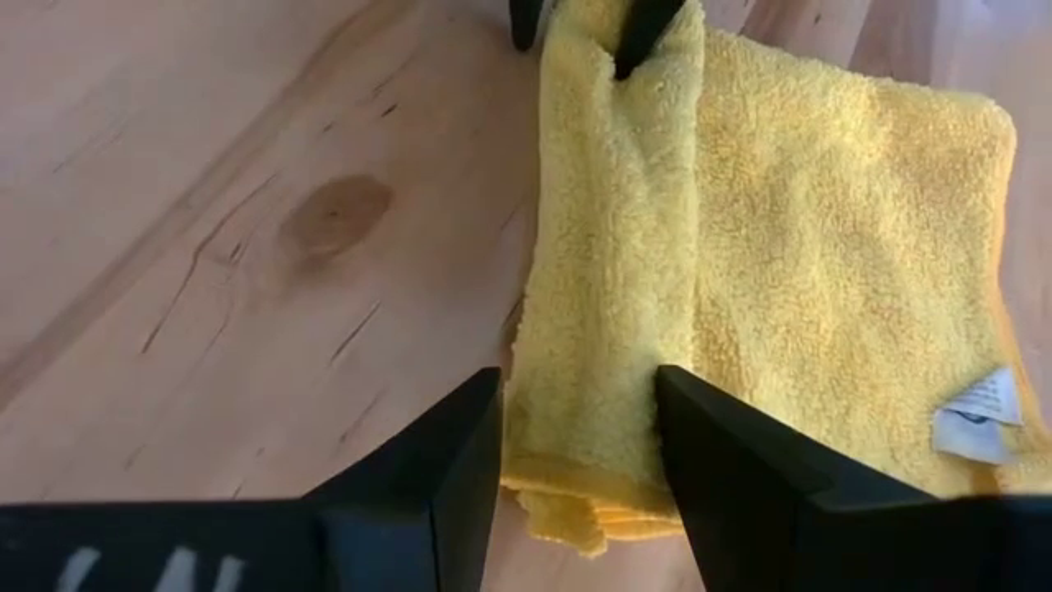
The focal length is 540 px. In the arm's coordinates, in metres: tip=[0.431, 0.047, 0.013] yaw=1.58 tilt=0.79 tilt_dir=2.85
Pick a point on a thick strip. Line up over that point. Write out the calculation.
Thick strip: at (617, 214)
Spot straight below the gripper: (581, 389)
Gap right in the picture ≈ 0.008 m
Gap up in the picture ≈ 0.039 m
Picture right, in the arm's axes = (cos(yaw), sin(yaw)) = (cos(1.58), sin(1.58)) = (-0.009, 1.000)
Picture up, in the arm's axes = (-sin(yaw), cos(yaw)) = (-1.000, -0.009)
Move = gap right × picture right + gap up × picture up = 0.008 × (-0.009, 1.000) + 0.039 × (-1.000, -0.009) = (-0.039, 0.008) m
Goal = tip + move = (0.431, 0.047) + (-0.039, 0.008) = (0.392, 0.055) m
Length of the move = √((-0.039)² + 0.008²) = 0.040 m
Already lined up (within 0.02 m)? 0.040 ≥ 0.02, so no
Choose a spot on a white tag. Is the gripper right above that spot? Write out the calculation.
White tag: at (982, 411)
Spot straight below the gripper: (581, 389)
Gap right in the picture ≈ 0.128 m
Gap up in the picture ≈ 0.004 m
Picture right, in the arm's axes = (cos(yaw), sin(yaw)) = (cos(1.58), sin(1.58)) = (-0.009, 1.000)
Picture up, in the arm's axes = (-sin(yaw), cos(yaw)) = (-1.000, -0.009)
Move = gap right × picture right + gap up × picture up = 0.128 × (-0.009, 1.000) + 0.004 × (-1.000, -0.009) = (-0.005, 0.128) m
Goal = tip + move = (0.431, 0.047) + (-0.005, 0.128) = (0.426, 0.175) m
Length of the move = √((-0.005)² + 0.128²) = 0.128 m
Lined up (within 0.02 m)? 0.128 ≥ 0.02, so no
